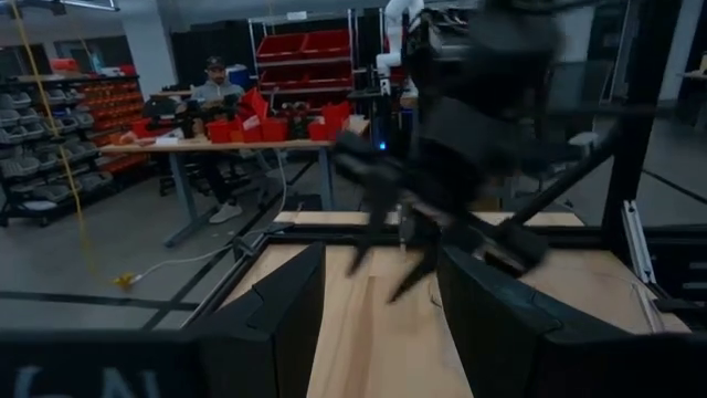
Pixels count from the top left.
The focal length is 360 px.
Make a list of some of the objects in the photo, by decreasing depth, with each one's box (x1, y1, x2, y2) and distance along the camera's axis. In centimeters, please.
red plastic bin: [260, 66, 307, 91], 422.3 cm
red plastic bin: [256, 33, 307, 62], 417.1 cm
red plastic bin: [307, 65, 352, 88], 415.9 cm
red plastic bin: [303, 30, 350, 59], 401.0 cm
gray storage bin: [77, 142, 99, 157], 363.1 cm
gray storage bin: [73, 113, 94, 128], 362.1 cm
gray storage bin: [59, 116, 78, 134], 351.6 cm
gray storage bin: [32, 184, 72, 202], 340.6 cm
gray storage bin: [36, 151, 59, 170], 336.5 cm
gray storage bin: [22, 123, 46, 139], 319.4 cm
gray storage bin: [19, 108, 41, 124], 313.1 cm
wooden workbench: [101, 117, 370, 153], 257.3 cm
orange storage bin: [262, 118, 288, 142], 224.3 cm
wooden workbench: [224, 212, 650, 398], 51.5 cm

